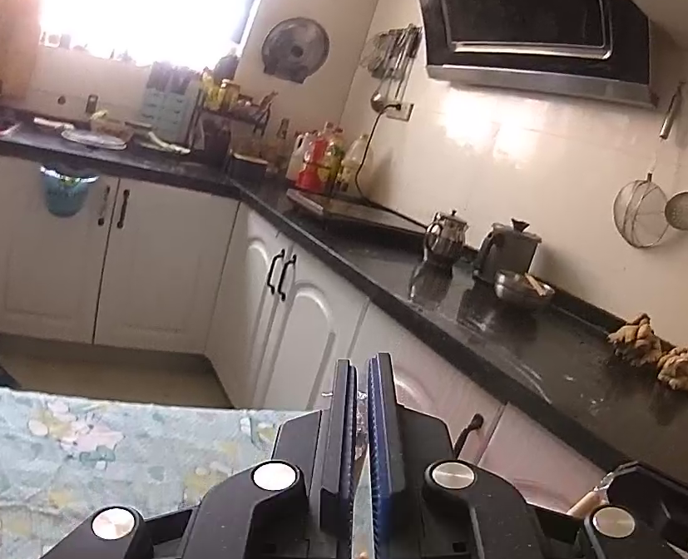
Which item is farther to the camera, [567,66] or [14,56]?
[14,56]

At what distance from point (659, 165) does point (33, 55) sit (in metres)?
2.115

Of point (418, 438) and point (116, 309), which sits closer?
point (418, 438)

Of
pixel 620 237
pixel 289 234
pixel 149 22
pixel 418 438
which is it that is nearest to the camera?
pixel 418 438

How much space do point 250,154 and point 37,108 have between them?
923 mm

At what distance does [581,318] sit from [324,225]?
691 millimetres

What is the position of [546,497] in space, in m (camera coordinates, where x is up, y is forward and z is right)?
(-0.297, 0.611, 0.272)

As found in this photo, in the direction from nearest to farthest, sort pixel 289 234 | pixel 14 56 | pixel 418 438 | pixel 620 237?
pixel 418 438, pixel 620 237, pixel 289 234, pixel 14 56

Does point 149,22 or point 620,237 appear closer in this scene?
point 620,237

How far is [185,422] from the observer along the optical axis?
24.83 inches

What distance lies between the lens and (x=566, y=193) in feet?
4.129

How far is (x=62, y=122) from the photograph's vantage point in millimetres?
1695

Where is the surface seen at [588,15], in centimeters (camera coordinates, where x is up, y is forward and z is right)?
(64.3, 103.4, 60.0)

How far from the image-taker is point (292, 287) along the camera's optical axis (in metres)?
1.312

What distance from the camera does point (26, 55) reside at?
155.9 centimetres

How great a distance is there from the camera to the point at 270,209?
4.662ft

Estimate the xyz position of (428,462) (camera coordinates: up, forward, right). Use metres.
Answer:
(-0.032, 0.085, 0.014)

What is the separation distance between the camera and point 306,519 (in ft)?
0.236

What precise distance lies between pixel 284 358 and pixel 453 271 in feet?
1.610

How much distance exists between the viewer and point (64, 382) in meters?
1.426

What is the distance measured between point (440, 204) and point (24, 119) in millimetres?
1541

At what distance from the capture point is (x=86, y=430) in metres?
0.541

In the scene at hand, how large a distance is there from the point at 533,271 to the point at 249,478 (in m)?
1.364
